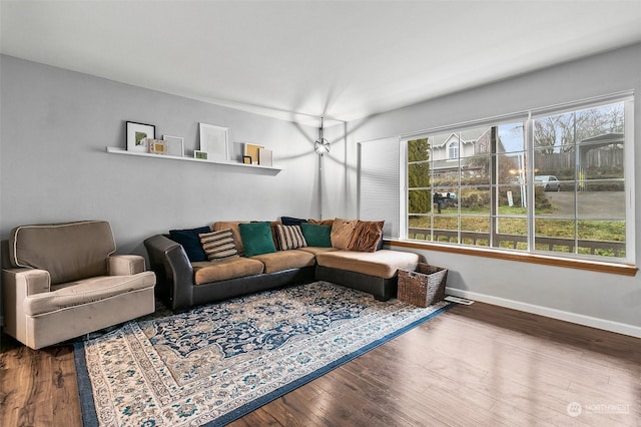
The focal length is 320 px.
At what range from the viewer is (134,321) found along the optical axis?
3.03 meters

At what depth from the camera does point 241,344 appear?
8.34 ft

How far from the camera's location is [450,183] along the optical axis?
4.16 metres

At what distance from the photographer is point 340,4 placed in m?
2.21

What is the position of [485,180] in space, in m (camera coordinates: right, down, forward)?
(1.98, -0.39, 3.85)

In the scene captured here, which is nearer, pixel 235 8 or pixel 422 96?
pixel 235 8

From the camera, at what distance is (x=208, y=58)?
304cm

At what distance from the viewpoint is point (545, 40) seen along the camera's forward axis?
2.70 m

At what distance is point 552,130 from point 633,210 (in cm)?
104

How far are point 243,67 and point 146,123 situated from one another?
4.87 ft

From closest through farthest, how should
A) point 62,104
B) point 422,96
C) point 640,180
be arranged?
point 640,180 → point 62,104 → point 422,96

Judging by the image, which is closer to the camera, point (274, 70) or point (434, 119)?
point (274, 70)

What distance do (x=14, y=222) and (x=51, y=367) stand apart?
165 cm

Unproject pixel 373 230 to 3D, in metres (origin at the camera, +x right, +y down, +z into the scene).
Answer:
(0.73, 0.23, 4.43)

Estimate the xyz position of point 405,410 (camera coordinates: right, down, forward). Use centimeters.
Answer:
(47, 108, 176)

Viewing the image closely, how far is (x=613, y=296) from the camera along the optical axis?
9.35ft

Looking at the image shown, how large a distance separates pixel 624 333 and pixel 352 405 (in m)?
2.64

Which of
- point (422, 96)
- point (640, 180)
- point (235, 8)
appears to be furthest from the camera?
point (422, 96)

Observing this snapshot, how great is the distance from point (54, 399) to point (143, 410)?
23.1 inches

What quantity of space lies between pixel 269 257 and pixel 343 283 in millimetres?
975

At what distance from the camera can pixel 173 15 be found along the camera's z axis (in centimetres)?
234

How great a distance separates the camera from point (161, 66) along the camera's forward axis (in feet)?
10.6
